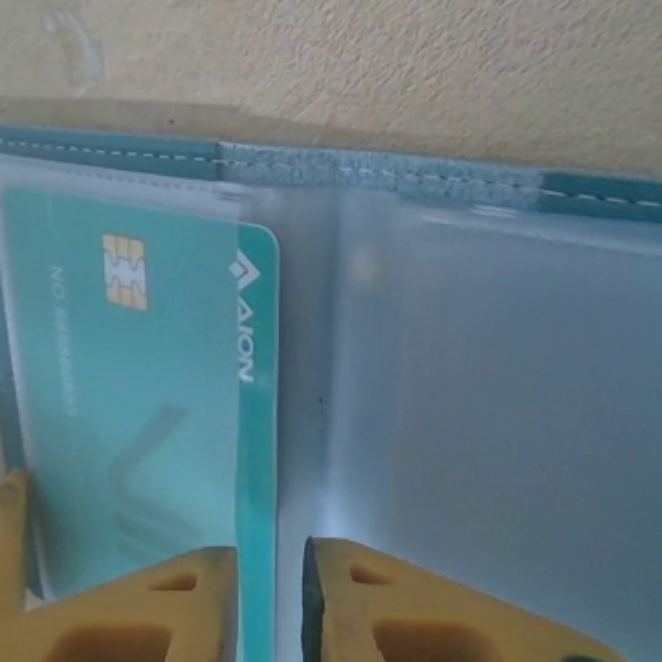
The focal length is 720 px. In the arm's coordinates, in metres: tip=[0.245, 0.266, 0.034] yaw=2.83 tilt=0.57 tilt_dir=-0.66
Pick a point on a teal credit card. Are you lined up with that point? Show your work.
Teal credit card: pixel (142, 308)
Going straight down, the gripper lands at: (335, 515)
Gap right in the image ≈ -0.032 m
Gap up in the image ≈ 0.028 m
Image right, in the arm's axes = (cos(yaw), sin(yaw)) = (cos(2.83), sin(2.83)) = (-0.952, 0.307)
Image up, in the arm's axes = (-sin(yaw), cos(yaw)) = (-0.307, -0.952)
Move = gap right × image right + gap up × image up = -0.032 × (-0.952, 0.307) + 0.028 × (-0.307, -0.952) = (0.022, -0.036) m
Target = tip + move = (0.245, 0.266) + (0.022, -0.036) = (0.267, 0.230) m
Distance to move = √(0.022² + (-0.036)²) = 0.042 m
Lined up (within 0.02 m)? 0.042 ≥ 0.02, so no
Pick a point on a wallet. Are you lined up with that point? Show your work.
Wallet: pixel (562, 387)
Going straight down, the gripper lands at: (335, 515)
Gap right in the image ≈ 0.030 m
Gap up in the image ≈ 0.028 m
Image right, in the arm's axes = (cos(yaw), sin(yaw)) = (cos(2.83), sin(2.83)) = (-0.952, 0.307)
Image up, in the arm's axes = (-sin(yaw), cos(yaw)) = (-0.307, -0.952)
Move = gap right × image right + gap up × image up = 0.030 × (-0.952, 0.307) + 0.028 × (-0.307, -0.952) = (-0.037, -0.017) m
Target = tip + move = (0.245, 0.266) + (-0.037, -0.017) = (0.208, 0.249) m
Distance to move = √((-0.037)² + (-0.017)²) = 0.041 m
Lined up (within 0.02 m)? 0.041 ≥ 0.02, so no
